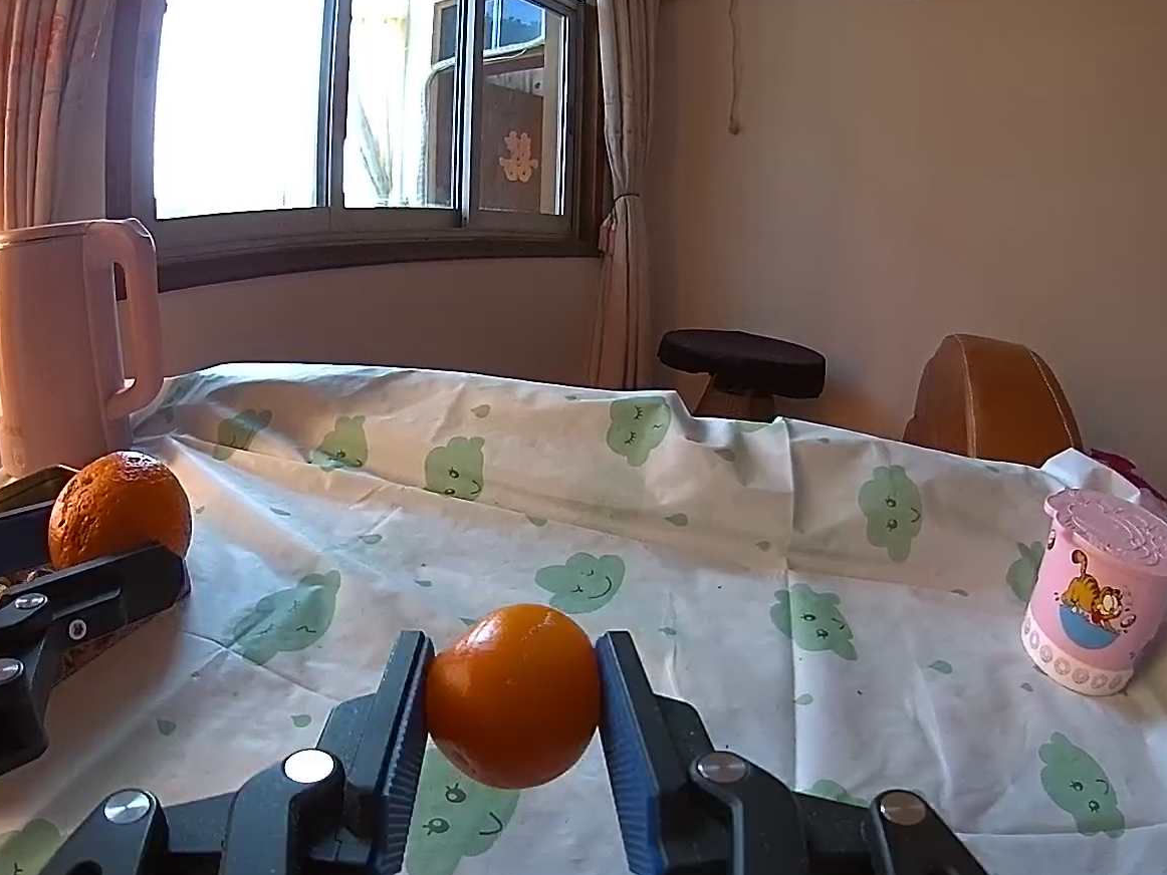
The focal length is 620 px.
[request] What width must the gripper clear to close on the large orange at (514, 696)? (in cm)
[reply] 3.3cm
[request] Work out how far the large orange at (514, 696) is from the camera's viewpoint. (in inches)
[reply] 4.0in
